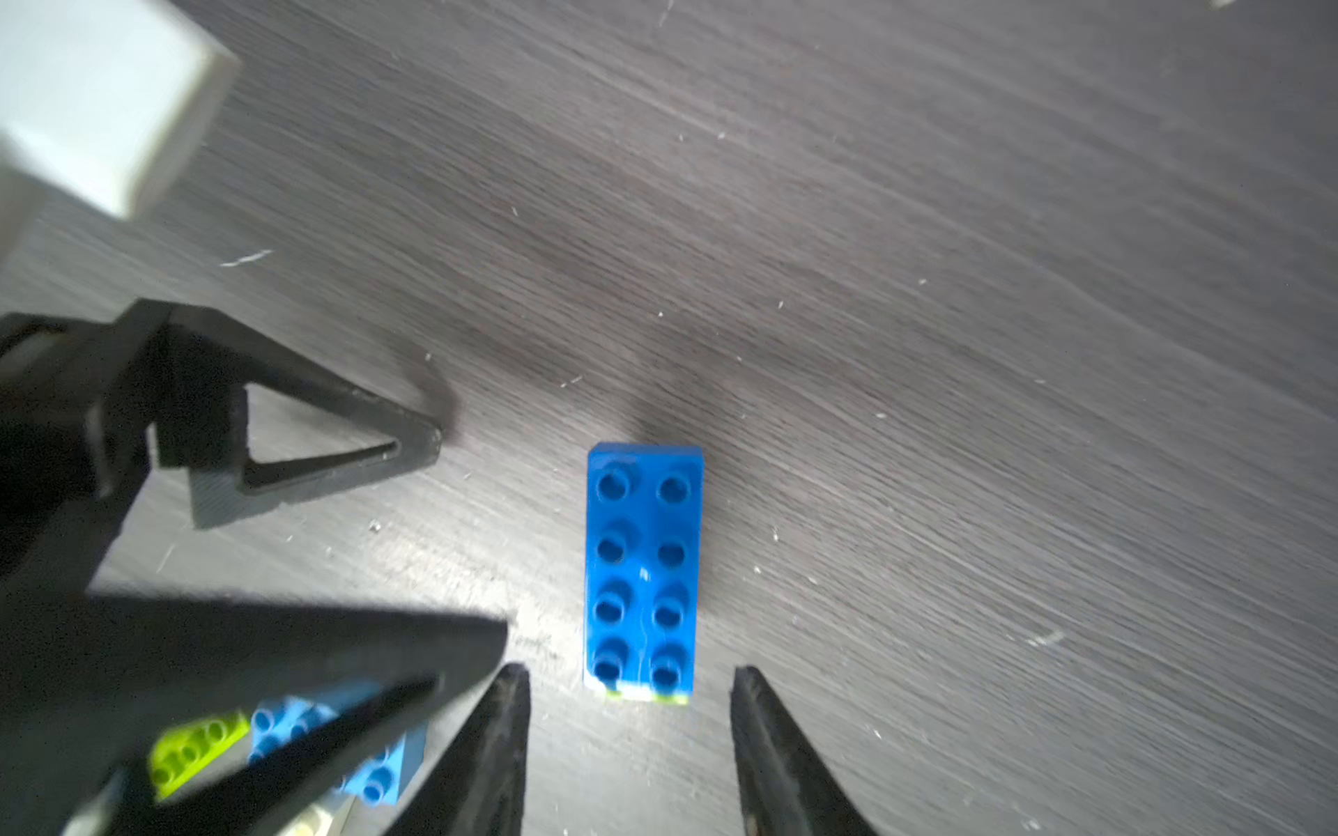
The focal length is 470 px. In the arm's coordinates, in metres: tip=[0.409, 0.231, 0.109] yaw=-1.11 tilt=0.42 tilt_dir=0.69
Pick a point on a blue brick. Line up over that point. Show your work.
Blue brick: pixel (643, 480)
Going straight down, the gripper lands at: (684, 616)
Offset right in the image ≈ -0.011 m
Offset up in the image ≈ 0.034 m
Image right, in the arm's axes = (cos(yaw), sin(yaw)) = (cos(-1.11), sin(-1.11)) = (0.445, -0.896)
Image up, in the arm's axes = (-sin(yaw), cos(yaw)) = (0.896, 0.445)
Move = offset right · image right + offset up · image up = -0.011 · (0.445, -0.896) + 0.034 · (0.896, 0.445) = (0.026, 0.025) m
Goal = tip + move = (0.409, 0.231) + (0.026, 0.025) = (0.435, 0.256) m
Distance to move = √(0.026² + 0.025²) = 0.036 m
Lined up before moving (within 0.02 m)? 0.036 ≥ 0.02, so no
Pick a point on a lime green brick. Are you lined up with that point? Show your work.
Lime green brick: pixel (178, 756)
Going straight down, the gripper lands at: (684, 616)
Offset right in the image ≈ -0.210 m
Offset up in the image ≈ -0.086 m
Image right, in the arm's axes = (cos(yaw), sin(yaw)) = (cos(-1.11), sin(-1.11)) = (0.445, -0.896)
Image up, in the arm's axes = (-sin(yaw), cos(yaw)) = (0.896, 0.445)
Move = offset right · image right + offset up · image up = -0.210 · (0.445, -0.896) + (-0.086) · (0.896, 0.445) = (-0.171, 0.150) m
Goal = tip + move = (0.409, 0.231) + (-0.171, 0.150) = (0.238, 0.381) m
Distance to move = √((-0.171)² + 0.150²) = 0.227 m
Lined up (within 0.02 m)? 0.227 ≥ 0.02, so no
